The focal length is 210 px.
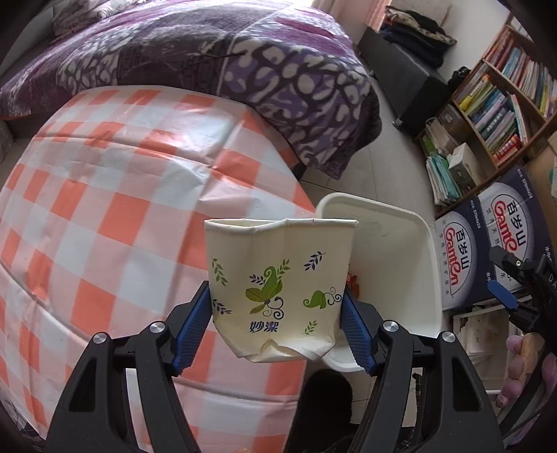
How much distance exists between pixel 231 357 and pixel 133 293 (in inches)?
4.58

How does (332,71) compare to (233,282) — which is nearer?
(233,282)

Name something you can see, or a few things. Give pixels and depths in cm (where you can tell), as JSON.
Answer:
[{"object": "orange-and-white checked cloth", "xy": [104, 209], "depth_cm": 19.9}, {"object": "white trash bin", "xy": [393, 244], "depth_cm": 36.9}, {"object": "purple blanket", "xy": [209, 52], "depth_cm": 28.0}, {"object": "crushed cream paper cup", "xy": [278, 285], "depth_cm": 9.9}, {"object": "bookshelf", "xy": [504, 97]}]

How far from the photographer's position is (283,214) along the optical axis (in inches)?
9.99

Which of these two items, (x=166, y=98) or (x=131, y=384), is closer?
(x=131, y=384)

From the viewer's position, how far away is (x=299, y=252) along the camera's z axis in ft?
0.321

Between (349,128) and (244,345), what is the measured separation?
409 mm

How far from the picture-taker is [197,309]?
0.287ft

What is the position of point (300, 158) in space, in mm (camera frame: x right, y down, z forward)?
(51, -142, 403)

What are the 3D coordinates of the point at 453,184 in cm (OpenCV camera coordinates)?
(70.5, -18.1, 61.0)

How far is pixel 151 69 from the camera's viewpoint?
287 mm

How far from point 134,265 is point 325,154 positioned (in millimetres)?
377

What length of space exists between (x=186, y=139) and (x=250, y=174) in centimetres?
10.4

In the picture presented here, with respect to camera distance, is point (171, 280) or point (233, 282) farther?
point (171, 280)

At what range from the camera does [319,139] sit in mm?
363

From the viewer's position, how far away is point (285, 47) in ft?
0.937

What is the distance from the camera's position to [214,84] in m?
0.324

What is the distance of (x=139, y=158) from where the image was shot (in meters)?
0.225
